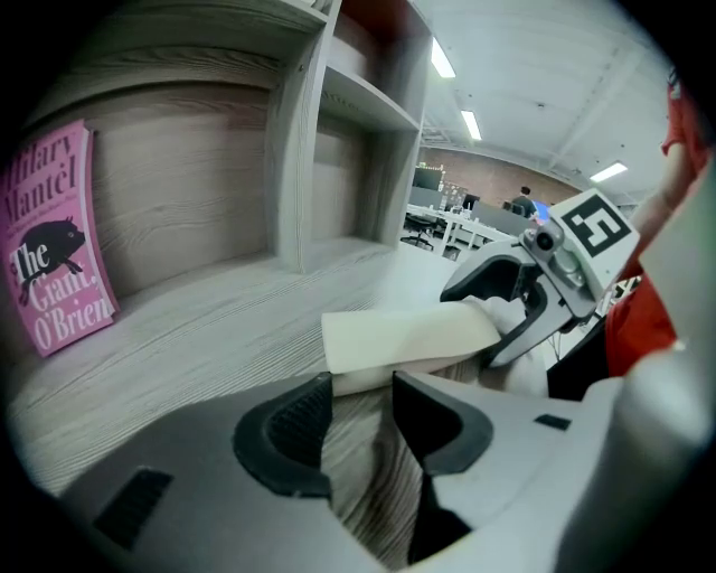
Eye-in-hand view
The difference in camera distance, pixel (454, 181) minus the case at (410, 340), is 3.284 m.
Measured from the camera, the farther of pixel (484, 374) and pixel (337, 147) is pixel (337, 147).
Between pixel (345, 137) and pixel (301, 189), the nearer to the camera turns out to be pixel (301, 189).
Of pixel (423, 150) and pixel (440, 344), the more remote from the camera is pixel (423, 150).
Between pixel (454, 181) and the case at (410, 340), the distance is 4.773 m.
